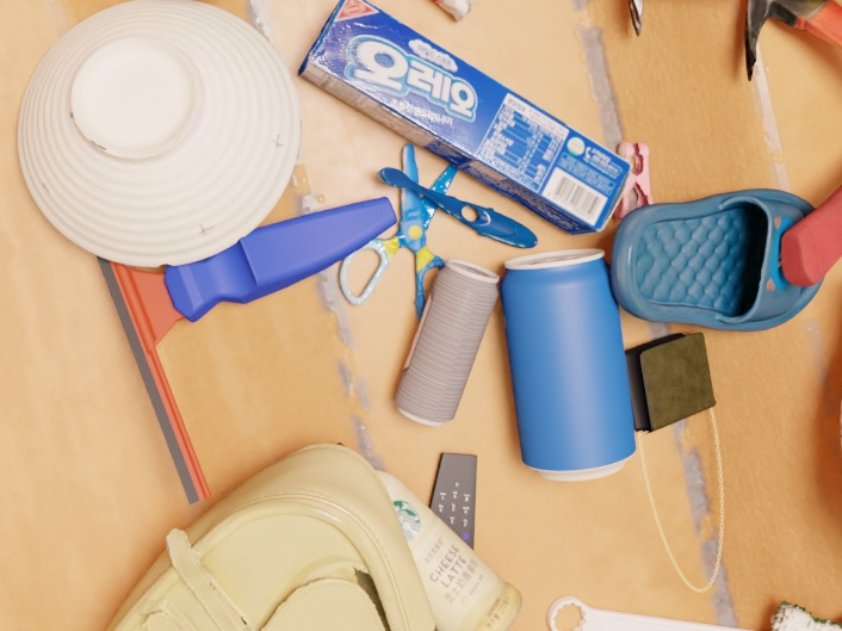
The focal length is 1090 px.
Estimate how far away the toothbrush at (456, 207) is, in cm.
75.0
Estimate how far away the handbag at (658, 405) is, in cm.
77.9
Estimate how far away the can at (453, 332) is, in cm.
73.5
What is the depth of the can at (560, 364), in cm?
74.5
